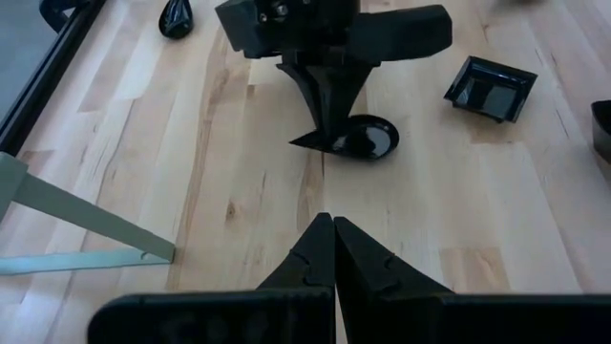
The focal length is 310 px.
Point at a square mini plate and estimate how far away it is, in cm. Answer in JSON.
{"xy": [489, 91], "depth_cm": 28.4}
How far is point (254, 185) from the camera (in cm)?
28.6
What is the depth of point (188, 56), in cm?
39.6
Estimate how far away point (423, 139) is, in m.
0.28
